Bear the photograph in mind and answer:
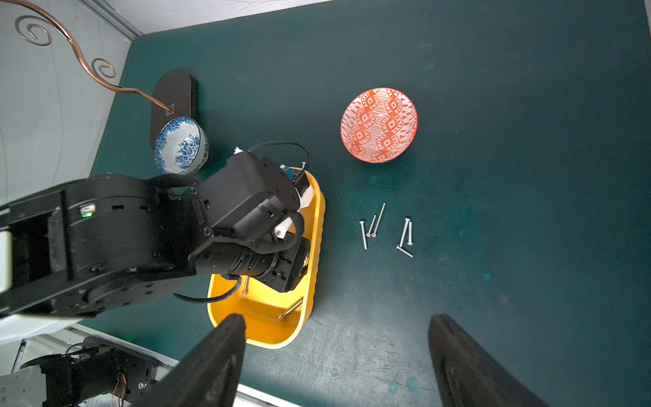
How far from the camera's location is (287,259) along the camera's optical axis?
289mm

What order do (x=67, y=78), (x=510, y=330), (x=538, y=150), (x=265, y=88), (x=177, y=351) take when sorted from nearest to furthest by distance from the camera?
(x=510, y=330) → (x=538, y=150) → (x=177, y=351) → (x=265, y=88) → (x=67, y=78)

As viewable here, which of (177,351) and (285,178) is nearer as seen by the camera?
(285,178)

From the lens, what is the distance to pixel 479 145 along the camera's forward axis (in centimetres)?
36.1

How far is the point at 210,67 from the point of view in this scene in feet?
1.875

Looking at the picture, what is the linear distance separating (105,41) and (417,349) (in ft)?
3.297

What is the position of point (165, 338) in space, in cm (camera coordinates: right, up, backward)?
(-31.5, -24.8, -43.4)

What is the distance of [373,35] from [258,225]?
447 mm

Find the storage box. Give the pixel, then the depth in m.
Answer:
(272, 340), 0.337 m

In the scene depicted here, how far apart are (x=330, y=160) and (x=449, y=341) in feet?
1.194

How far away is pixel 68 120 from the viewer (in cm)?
57.4

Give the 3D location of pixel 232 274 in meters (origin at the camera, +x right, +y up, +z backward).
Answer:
(-0.109, -0.078, -0.252)

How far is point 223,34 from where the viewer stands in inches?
23.07

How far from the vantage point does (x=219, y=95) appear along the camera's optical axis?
541mm

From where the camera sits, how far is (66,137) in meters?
0.575

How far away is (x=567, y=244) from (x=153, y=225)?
0.467 m

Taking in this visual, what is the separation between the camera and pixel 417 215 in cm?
36.3
